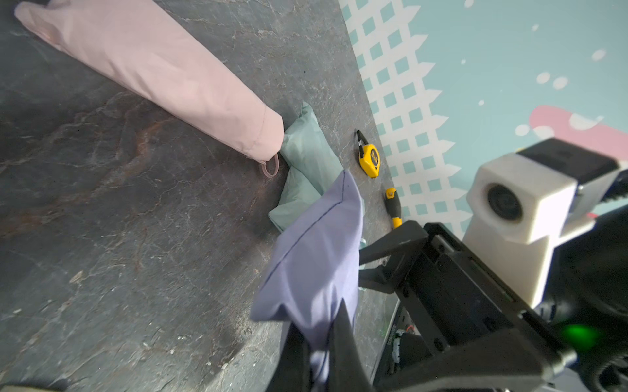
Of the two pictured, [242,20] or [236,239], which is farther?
[242,20]

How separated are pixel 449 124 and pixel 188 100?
0.561 metres

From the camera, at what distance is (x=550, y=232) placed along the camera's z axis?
0.112 metres

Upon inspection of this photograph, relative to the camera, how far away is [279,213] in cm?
22.9

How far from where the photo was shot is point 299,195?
0.250 meters

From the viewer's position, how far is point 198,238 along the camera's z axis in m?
0.191

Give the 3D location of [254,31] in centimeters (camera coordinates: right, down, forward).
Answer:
(-8.3, -20.1, 29.4)

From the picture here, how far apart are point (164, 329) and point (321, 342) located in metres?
0.156

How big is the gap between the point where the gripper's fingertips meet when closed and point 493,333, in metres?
0.105

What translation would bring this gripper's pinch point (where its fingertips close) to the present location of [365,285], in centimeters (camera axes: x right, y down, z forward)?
(4.2, 2.7, 9.4)

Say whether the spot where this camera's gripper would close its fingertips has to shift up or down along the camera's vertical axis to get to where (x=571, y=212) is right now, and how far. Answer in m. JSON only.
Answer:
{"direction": "up", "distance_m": 0.040}

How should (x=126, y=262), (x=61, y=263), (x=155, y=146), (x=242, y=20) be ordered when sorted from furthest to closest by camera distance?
(x=242, y=20) → (x=155, y=146) → (x=126, y=262) → (x=61, y=263)

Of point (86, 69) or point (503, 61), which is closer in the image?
point (86, 69)

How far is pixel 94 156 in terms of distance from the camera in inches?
5.87

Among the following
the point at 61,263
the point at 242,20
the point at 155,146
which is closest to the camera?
the point at 61,263

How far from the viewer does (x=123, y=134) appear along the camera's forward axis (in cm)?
16.4

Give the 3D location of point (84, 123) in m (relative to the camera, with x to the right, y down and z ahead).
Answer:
(-0.158, -0.043, 0.149)

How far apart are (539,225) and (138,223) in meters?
0.247

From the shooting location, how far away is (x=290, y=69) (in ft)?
1.118

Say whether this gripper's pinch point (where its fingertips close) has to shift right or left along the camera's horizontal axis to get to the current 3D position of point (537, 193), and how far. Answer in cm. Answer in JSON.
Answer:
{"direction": "right", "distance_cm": 10.3}

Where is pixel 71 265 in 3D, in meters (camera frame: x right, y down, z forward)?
(-0.150, 0.043, 0.134)

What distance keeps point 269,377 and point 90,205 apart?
0.687 feet

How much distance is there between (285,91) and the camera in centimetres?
32.1

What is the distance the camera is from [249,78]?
0.893 feet

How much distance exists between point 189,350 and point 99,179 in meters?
0.136

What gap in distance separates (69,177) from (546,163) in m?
0.277

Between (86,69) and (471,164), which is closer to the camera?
(86,69)
